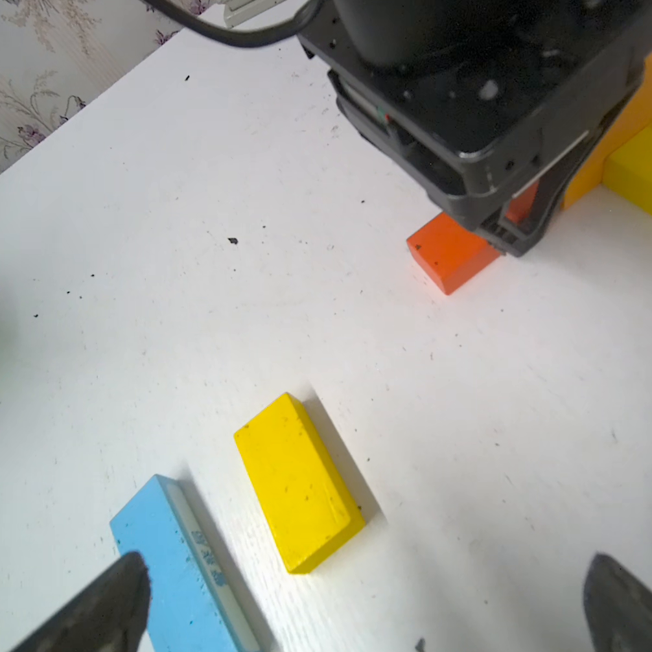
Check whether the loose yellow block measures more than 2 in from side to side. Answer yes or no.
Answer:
No
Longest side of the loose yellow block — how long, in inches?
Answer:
2.4 in
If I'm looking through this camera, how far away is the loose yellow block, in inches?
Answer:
6.7 in
